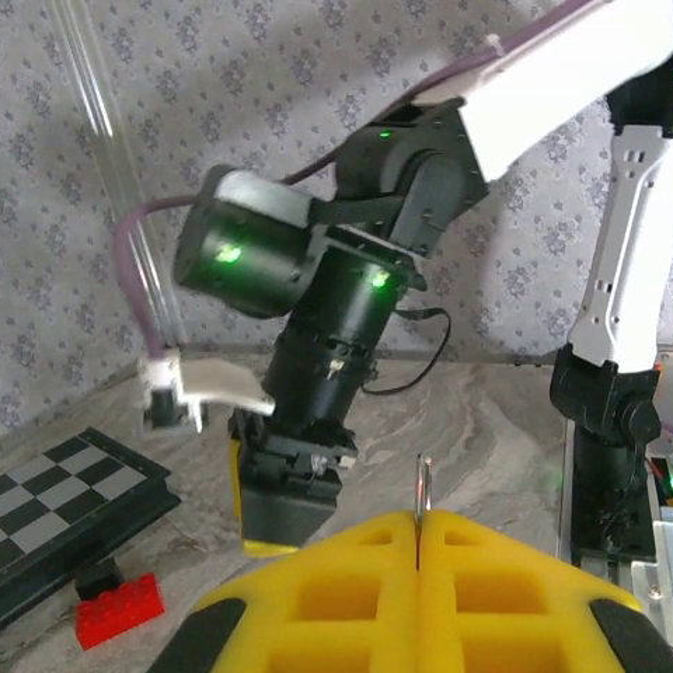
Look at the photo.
I'd like to know the width of the red block.
Answer:
Approximately 35 mm.
What is the distance between the camera and the red block?
Answer:
It's 452 mm away.
